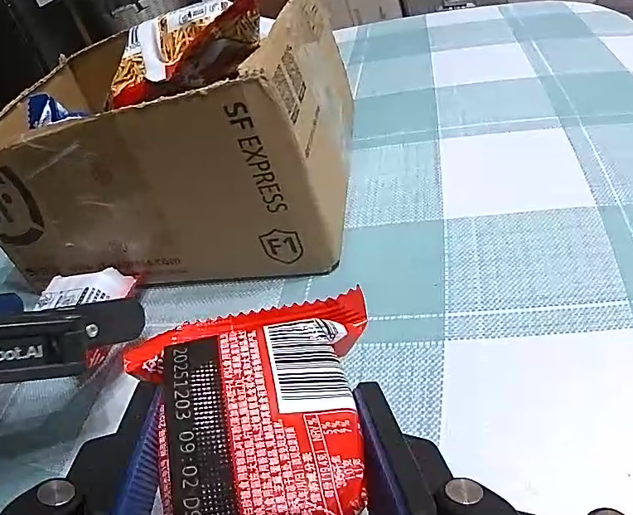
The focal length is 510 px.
Point (280, 235) is how far from point (471, 214)?
(A) 20 centimetres (B) 10 centimetres
B
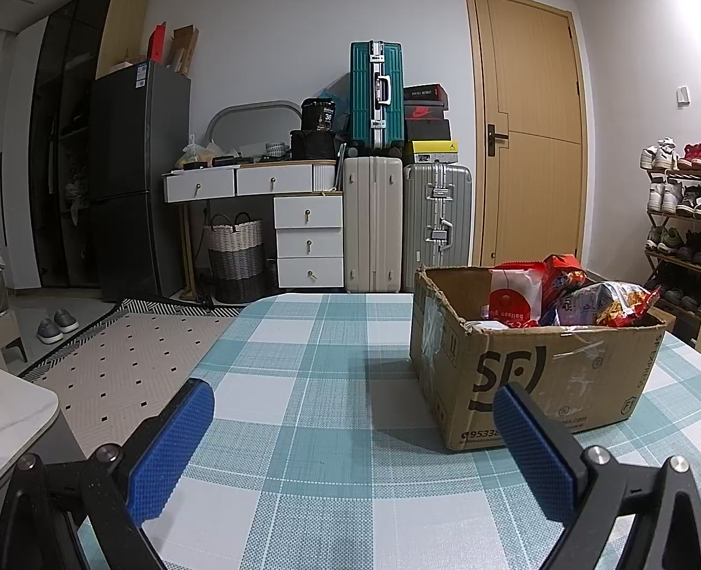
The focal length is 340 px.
Point (486, 518) is how far from point (612, 251)?
(A) 505 centimetres (B) 281 centimetres
B
